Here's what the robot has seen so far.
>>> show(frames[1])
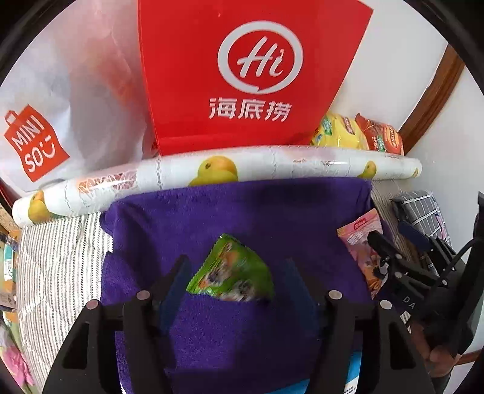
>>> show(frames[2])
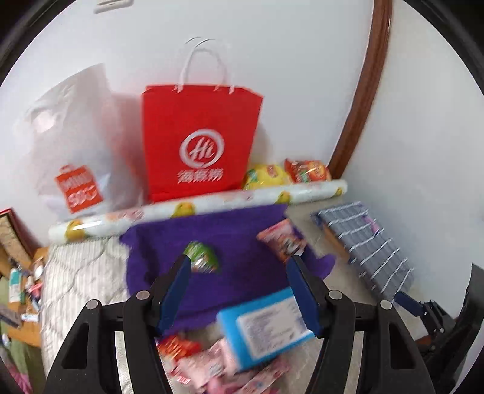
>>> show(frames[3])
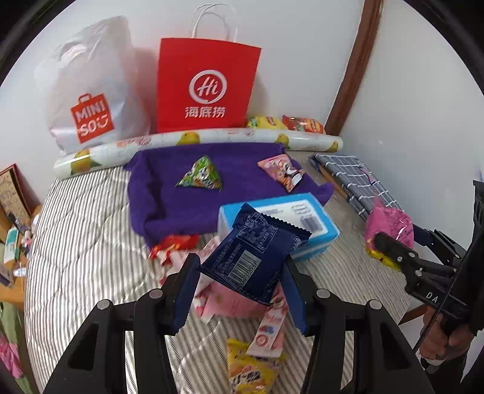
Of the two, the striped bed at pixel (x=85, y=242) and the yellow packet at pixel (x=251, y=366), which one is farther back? The striped bed.
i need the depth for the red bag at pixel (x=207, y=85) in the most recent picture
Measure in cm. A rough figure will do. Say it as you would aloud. Thirty-four centimetres.
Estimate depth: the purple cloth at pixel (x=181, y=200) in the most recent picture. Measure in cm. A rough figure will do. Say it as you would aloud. Thirty centimetres.
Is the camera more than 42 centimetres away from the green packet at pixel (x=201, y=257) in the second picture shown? No.
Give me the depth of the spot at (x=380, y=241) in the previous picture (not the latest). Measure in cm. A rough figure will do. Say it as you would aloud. Forty-three centimetres.
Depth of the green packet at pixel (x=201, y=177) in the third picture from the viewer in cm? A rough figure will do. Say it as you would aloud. Thirty-one centimetres.
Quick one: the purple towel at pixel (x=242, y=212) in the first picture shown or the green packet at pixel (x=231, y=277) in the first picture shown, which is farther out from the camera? The purple towel.
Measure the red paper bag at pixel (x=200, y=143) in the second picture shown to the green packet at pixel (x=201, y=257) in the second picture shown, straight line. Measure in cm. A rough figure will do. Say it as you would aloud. Twenty-one centimetres.
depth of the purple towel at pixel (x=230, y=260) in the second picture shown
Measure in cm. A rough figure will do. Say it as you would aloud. Thirty-four centimetres.
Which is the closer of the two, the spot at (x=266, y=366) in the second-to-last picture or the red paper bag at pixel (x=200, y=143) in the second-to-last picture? The spot at (x=266, y=366) in the second-to-last picture.
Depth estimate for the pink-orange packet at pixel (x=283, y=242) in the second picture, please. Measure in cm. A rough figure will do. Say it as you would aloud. Thirty-four centimetres.
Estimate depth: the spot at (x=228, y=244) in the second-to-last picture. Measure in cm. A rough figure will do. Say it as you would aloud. Thirty-seven centimetres.
